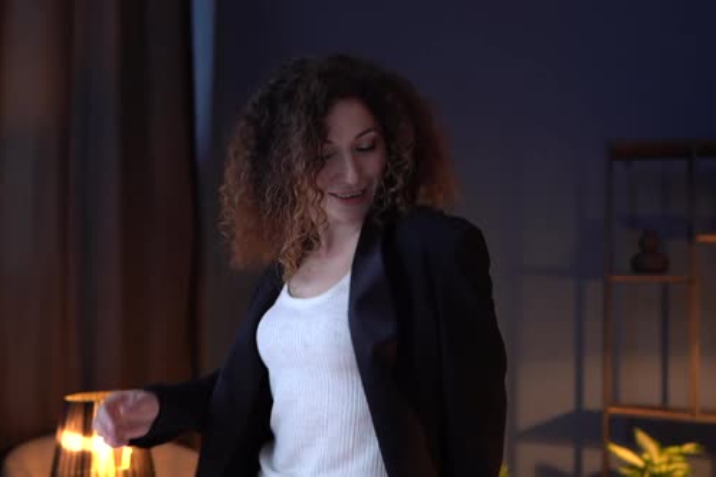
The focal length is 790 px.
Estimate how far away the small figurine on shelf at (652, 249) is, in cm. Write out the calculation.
Edges: (649, 229), (649, 273)
Real span ≈ 13.9 cm
Span in pixels = 273 - 229 = 44 px
Distance = focal length · real span / span in pixels = 790 · 13.9 / 44 = 249.6 cm
